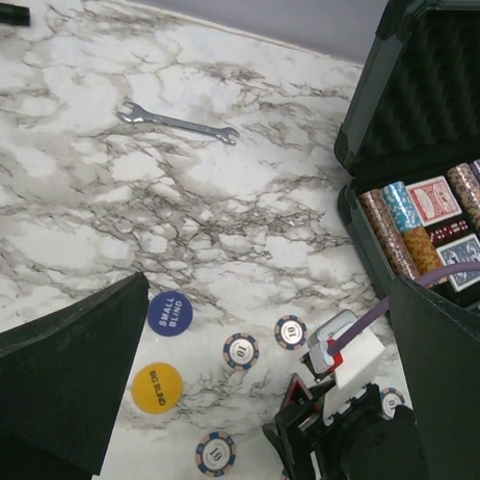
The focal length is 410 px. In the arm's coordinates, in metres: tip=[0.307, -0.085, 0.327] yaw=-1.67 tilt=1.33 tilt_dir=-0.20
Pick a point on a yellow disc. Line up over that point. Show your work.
Yellow disc: at (159, 383)
Where the gripper would land: (162, 373)
Gap right in the picture: about -0.002 m
Gap up in the picture: about -0.010 m
Picture right, in the arm's axes = (cos(yaw), sin(yaw)) = (cos(-1.67), sin(-1.67)) = (-0.099, -0.995)
Picture up, in the arm's axes = (-sin(yaw), cos(yaw)) = (0.995, -0.099)
Move = gap right * picture right + gap up * picture up = -0.002 * (-0.099, -0.995) + (-0.010) * (0.995, -0.099) = (-0.010, 0.003) m
New position = tip + move = (0.307, -0.085) + (-0.010, 0.003) = (0.297, -0.082) m
Distance to move = sqrt((-0.010)^2 + 0.003^2) = 0.010 m
Already lined up (within 0.02 m)? 0.010 < 0.02, so yes
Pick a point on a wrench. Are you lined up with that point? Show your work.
Wrench: at (138, 115)
Where the gripper would land: (162, 373)
Gap right in the picture: about -0.066 m
Gap up in the picture: about 0.300 m
Picture right, in the arm's axes = (cos(yaw), sin(yaw)) = (cos(-1.67), sin(-1.67)) = (-0.099, -0.995)
Picture up, in the arm's axes = (-sin(yaw), cos(yaw)) = (0.995, -0.099)
Move = gap right * picture right + gap up * picture up = -0.066 * (-0.099, -0.995) + 0.300 * (0.995, -0.099) = (0.305, 0.036) m
New position = tip + move = (0.307, -0.085) + (0.305, 0.036) = (0.612, -0.049) m
Distance to move = sqrt(0.305^2 + 0.036^2) = 0.307 m
Lined up (within 0.02 m)? 0.307 >= 0.02, so no
